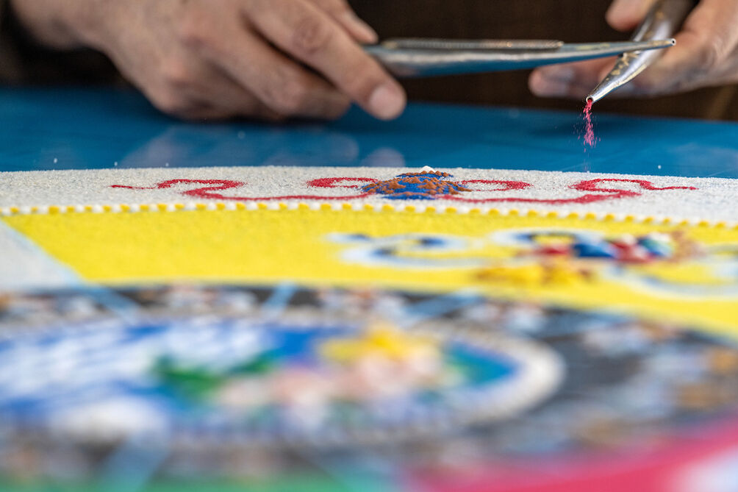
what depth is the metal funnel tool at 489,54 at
around 0.71 meters
